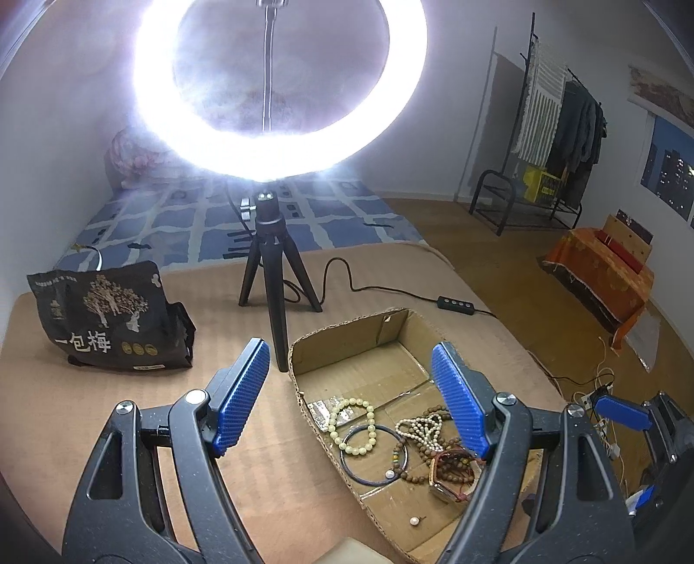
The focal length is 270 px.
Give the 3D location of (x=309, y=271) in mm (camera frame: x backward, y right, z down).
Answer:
(-472, -68, -4)

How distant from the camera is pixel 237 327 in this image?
0.348 meters

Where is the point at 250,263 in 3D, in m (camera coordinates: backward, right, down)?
(-0.319, -0.121, -0.013)

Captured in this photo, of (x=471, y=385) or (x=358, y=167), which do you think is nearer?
(x=471, y=385)

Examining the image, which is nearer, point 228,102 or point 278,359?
point 228,102

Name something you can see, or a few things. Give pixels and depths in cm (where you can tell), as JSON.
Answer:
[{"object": "clothes rack", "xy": [510, 182], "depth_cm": 143.8}, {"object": "pale green bead bracelet", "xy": [354, 427]}, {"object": "black tripod", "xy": [276, 277], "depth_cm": 28.1}, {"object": "black snack bag", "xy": [109, 321]}, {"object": "red strap", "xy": [447, 480]}, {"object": "orange-draped stand", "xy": [603, 269]}]

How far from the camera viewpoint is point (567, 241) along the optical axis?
1157 mm

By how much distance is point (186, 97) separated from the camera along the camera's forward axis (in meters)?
0.160

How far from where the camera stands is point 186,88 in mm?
156

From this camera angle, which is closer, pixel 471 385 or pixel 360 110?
pixel 471 385

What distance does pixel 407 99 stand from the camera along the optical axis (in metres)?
0.192

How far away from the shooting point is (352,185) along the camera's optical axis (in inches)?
37.15

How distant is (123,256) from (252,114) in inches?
19.23

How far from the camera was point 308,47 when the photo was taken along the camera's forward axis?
0.161 meters

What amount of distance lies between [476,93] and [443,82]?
1.066ft

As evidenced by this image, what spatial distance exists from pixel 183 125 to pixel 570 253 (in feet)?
5.710

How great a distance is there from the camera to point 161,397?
9.27 inches

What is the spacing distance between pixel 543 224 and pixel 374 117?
2707mm
